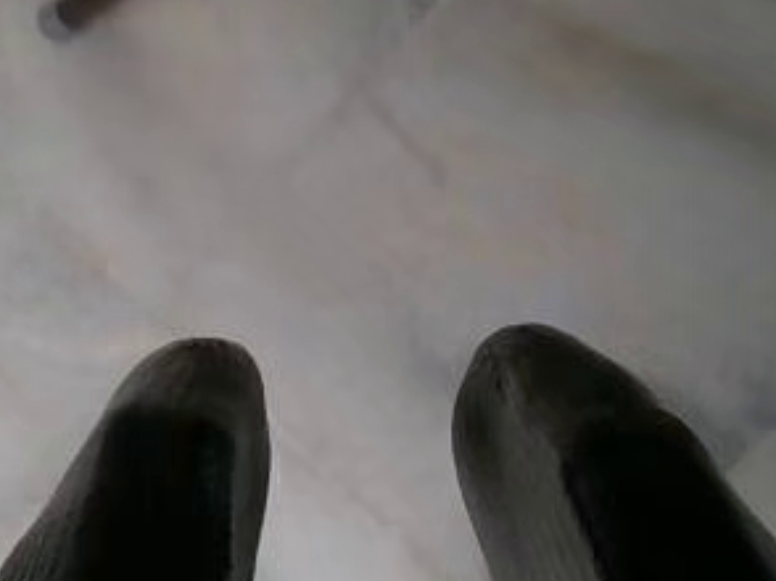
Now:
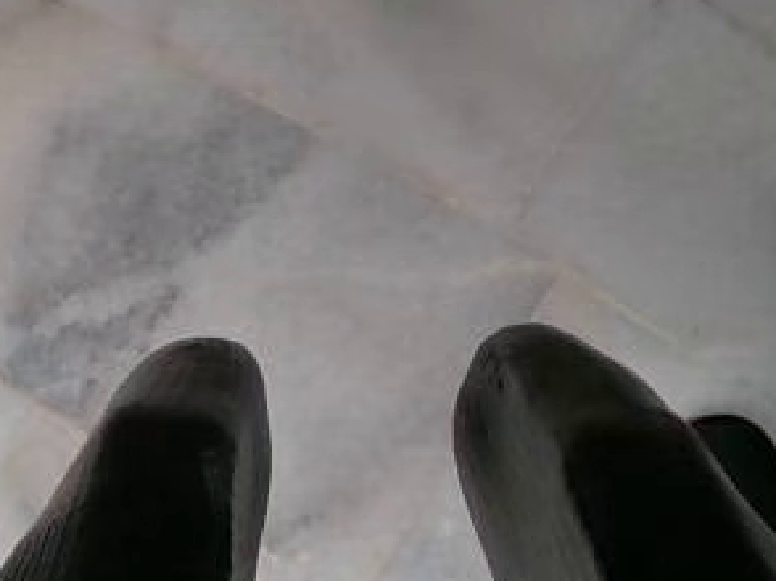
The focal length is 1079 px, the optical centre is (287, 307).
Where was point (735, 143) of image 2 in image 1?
[385, 261]
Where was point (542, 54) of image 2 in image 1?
[222, 144]
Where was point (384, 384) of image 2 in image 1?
[22, 449]
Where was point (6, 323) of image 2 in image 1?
out of view
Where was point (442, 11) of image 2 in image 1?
[135, 86]
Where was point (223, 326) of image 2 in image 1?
out of view
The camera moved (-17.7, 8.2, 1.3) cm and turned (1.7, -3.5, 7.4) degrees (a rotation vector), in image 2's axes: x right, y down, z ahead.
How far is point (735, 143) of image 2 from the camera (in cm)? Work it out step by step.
In image 1: (385, 261)
Lens distortion: small
With the camera's turn undone = (385, 261) rotated by (-1.7, 3.5, -7.4) degrees = (447, 276)
Shift in x = 447 - 735 = -288 px
Pixels from centre = 447 - 287 = 160 px
Depth = (focal length * move right - pixels from centre * move ahead) / shift = (1079 * (-17.7) - 160 * 1.3) / (-288) = (-19098.3 - 208) / (-288) = -19306.3 / (-288) = 67.0 cm
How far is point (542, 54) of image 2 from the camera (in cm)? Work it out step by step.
In image 1: (222, 144)
Lens distortion: small
With the camera's turn undone = (222, 144) rotated by (-1.7, 3.5, -7.4) degrees = (270, 182)
Shift in x = 270 - 542 = -272 px
Pixels from centre = 270 - 287 = -17 px
Depth = (focal length * move right - pixels from centre * move ahead) / shift = (1079 * (-17.7) - (-17) * 1.3) / (-272) = (-19098.3 - (-22.1)) / (-272) = -19076.2 / (-272) = 70.1 cm
